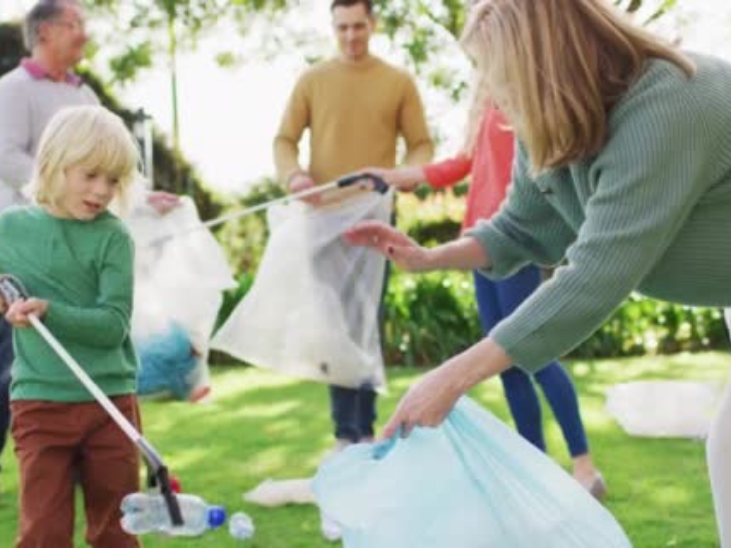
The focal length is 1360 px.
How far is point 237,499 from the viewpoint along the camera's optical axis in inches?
160

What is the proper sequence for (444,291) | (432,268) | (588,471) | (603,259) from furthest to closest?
(444,291), (588,471), (432,268), (603,259)

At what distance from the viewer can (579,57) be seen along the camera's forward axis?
2.04 metres

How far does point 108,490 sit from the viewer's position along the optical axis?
287cm

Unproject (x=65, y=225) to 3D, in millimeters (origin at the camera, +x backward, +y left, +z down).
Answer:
(-2888, 641, -104)

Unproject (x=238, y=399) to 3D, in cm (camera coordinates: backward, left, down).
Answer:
(-631, 59, 59)

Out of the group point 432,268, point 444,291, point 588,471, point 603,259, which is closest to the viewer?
point 603,259

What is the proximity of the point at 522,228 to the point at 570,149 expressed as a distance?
556 millimetres

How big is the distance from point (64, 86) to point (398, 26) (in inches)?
272

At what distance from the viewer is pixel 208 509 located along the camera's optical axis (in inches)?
95.5

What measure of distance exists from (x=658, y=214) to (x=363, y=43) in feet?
8.41

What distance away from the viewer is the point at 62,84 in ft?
13.2

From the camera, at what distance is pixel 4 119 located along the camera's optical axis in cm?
392

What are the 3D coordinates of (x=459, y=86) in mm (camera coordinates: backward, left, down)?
(-10841, -747, -1489)

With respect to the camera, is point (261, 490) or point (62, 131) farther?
point (261, 490)

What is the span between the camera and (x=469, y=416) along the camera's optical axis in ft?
7.52

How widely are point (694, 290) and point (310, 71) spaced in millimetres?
2444

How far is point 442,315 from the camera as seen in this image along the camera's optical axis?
7698mm

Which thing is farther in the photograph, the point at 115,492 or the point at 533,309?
the point at 115,492

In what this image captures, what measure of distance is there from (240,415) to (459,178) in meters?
2.16

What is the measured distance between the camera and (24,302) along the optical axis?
8.66ft

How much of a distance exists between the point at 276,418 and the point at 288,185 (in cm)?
157
